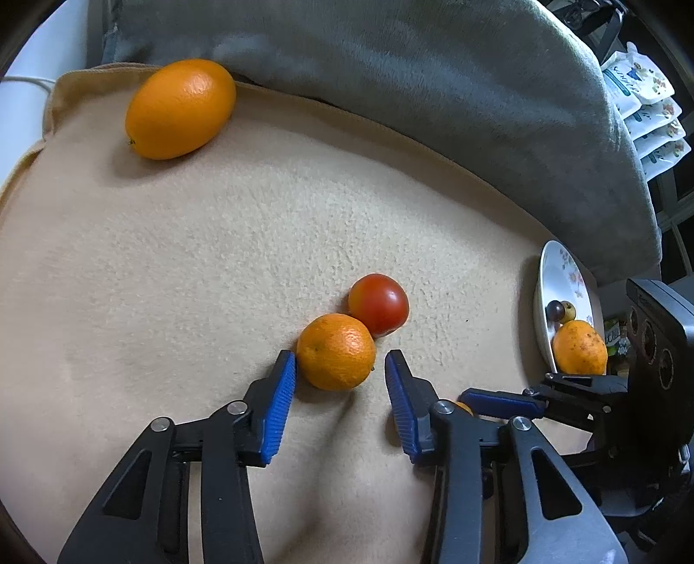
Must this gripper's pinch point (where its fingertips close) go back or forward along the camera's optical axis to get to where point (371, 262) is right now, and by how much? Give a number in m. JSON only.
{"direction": "forward", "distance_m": 0.032}

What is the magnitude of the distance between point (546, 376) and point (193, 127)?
0.936 ft

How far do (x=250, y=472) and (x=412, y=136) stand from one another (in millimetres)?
248

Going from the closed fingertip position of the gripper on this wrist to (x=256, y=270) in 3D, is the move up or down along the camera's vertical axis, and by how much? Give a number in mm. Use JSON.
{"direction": "up", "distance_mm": 44}

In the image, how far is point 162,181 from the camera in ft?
0.41

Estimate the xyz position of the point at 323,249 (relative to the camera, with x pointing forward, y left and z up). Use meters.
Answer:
(0.152, 0.010, 0.023)

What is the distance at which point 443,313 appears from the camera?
17.2 cm

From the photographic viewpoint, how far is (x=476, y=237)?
210mm

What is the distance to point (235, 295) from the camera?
127 mm

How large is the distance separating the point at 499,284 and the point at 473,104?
0.15m

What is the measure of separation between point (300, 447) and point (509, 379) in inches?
6.87

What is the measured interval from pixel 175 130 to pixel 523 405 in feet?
0.87

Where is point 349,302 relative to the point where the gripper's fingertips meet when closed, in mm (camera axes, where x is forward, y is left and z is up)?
(7, -5, 28)

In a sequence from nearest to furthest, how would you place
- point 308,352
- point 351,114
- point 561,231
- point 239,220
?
point 308,352 → point 239,220 → point 351,114 → point 561,231

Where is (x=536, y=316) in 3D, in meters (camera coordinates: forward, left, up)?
(0.202, -0.184, -0.027)

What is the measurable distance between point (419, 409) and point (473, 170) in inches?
8.25

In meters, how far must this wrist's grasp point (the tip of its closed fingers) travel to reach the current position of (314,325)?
0.03

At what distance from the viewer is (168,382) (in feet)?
0.33

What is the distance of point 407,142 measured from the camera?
0.19m

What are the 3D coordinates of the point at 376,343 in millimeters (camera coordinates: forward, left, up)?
(149, -20, -31)

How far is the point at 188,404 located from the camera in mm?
103

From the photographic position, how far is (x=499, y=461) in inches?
2.39

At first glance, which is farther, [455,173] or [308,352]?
[455,173]

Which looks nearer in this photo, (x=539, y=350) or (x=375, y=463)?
(x=375, y=463)

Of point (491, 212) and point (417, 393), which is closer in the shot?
point (417, 393)

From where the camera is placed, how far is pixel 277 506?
0.327 feet

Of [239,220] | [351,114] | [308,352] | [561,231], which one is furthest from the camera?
[561,231]
